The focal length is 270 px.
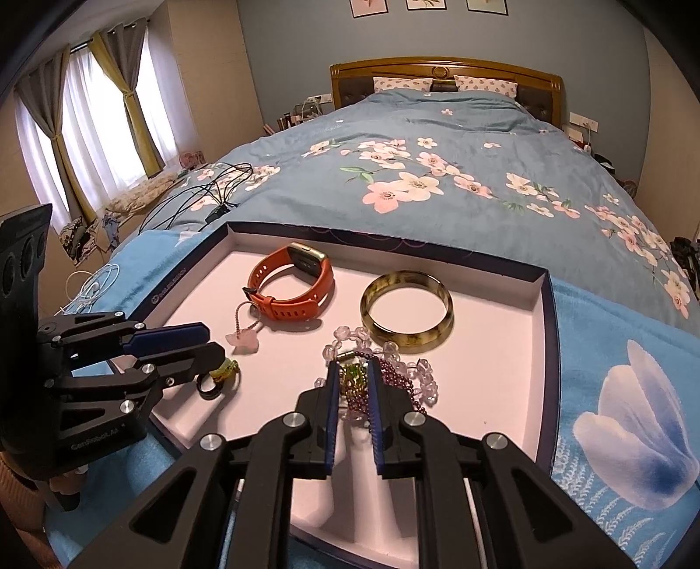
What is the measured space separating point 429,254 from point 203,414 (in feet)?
0.623

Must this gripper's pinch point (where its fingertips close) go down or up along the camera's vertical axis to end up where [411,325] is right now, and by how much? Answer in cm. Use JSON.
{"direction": "up", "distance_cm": 2.2}

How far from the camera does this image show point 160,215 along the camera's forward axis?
0.717 m

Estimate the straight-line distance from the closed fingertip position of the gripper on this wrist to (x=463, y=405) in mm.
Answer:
63

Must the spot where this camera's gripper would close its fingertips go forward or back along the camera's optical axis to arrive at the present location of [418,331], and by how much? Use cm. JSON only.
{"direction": "forward", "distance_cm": 3.8}

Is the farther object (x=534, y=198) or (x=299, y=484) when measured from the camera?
(x=534, y=198)

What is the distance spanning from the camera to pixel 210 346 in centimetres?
13.8

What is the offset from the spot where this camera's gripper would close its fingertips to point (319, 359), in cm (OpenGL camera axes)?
(-2.1, 0.2, -3.5)

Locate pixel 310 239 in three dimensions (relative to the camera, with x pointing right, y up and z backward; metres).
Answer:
(-0.035, 0.055, -0.224)

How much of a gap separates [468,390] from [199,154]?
270.8cm

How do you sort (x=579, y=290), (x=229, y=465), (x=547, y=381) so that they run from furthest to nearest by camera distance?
1. (x=579, y=290)
2. (x=547, y=381)
3. (x=229, y=465)

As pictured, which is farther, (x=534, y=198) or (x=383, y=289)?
(x=534, y=198)

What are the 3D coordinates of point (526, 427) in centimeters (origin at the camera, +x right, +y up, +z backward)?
(9.5, -6.7, -11.2)

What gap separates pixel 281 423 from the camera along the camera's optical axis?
7.6 cm

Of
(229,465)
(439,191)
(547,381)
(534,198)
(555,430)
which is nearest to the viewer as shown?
(229,465)

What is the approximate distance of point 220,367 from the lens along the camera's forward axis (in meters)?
0.155

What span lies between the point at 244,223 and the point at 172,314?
0.383 feet

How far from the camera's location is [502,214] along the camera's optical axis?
38.1 cm

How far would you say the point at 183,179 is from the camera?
5.906 ft

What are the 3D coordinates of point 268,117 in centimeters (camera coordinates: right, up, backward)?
(-87.5, 196.3, -223.7)

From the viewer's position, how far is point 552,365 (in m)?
0.110

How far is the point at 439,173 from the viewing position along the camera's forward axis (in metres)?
0.492

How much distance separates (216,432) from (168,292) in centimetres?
14.6

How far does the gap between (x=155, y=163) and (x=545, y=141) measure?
9.281 ft

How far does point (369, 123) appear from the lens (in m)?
0.817

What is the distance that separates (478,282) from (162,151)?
285.9 cm
